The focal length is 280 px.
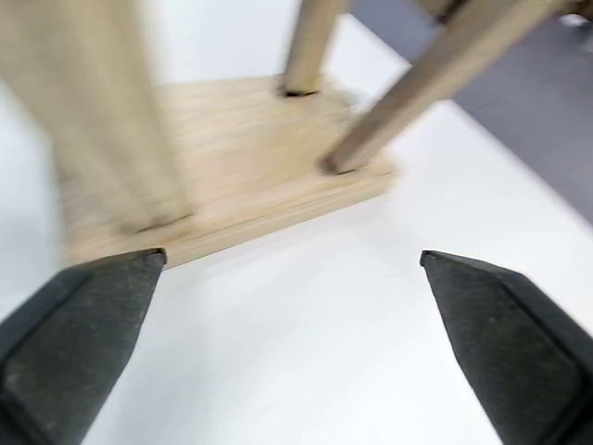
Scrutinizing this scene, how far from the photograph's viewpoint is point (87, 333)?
0.063m

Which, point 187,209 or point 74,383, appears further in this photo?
point 187,209

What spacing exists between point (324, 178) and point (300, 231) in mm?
44

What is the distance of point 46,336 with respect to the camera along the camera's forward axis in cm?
5.2

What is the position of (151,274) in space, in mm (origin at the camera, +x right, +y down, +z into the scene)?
(-47, 12, 92)

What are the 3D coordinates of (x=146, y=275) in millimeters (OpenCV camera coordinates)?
(-47, 12, 89)

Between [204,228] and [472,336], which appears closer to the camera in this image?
[472,336]

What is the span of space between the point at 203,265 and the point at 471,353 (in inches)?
5.83

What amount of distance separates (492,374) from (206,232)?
146 mm

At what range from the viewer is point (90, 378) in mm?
63

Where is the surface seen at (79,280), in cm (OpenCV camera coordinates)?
(-4.8, 0.9, 6.2)

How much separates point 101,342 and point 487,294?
3.67 inches

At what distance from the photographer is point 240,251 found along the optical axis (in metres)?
0.190

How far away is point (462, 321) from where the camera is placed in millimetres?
77

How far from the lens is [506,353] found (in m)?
0.062

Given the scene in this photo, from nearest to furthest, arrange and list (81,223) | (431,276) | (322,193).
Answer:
(431,276)
(81,223)
(322,193)

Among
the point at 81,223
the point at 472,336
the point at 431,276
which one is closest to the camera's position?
the point at 472,336

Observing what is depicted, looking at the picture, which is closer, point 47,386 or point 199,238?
point 47,386

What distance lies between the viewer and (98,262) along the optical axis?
0.073 metres

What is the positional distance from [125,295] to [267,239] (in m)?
0.127

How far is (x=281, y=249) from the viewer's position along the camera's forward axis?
7.85 inches

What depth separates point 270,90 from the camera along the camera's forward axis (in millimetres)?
257

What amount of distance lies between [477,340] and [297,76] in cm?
24.5
